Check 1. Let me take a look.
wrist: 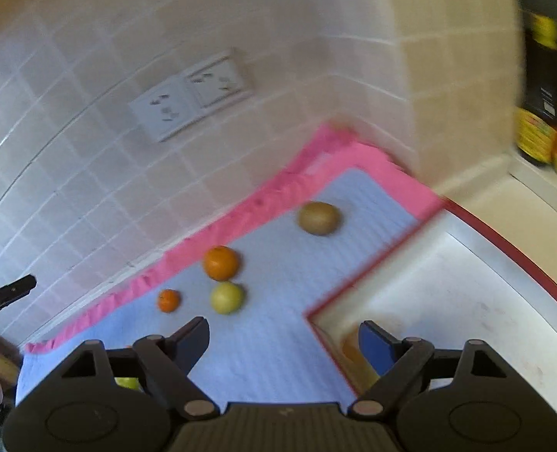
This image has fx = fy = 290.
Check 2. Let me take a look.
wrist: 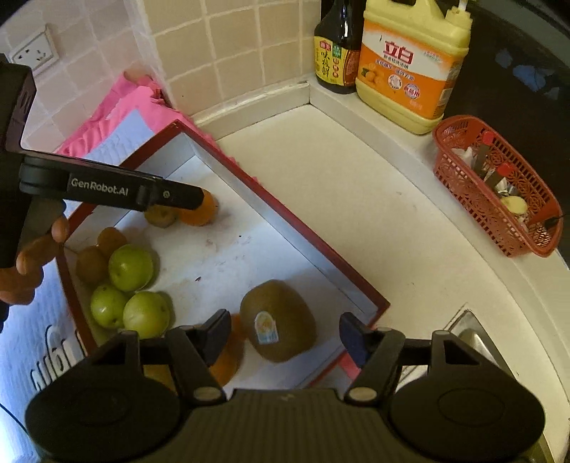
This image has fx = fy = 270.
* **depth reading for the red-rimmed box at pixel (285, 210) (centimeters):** 21.6
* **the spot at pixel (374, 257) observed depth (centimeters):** 31.1
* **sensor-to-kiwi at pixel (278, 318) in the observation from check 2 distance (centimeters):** 19.1
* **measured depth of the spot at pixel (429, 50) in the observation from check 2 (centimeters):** 22.0
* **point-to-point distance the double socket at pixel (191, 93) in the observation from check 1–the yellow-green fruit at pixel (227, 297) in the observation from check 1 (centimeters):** 31.2
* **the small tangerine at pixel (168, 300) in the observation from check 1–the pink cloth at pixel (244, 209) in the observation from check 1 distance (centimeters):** 21.1
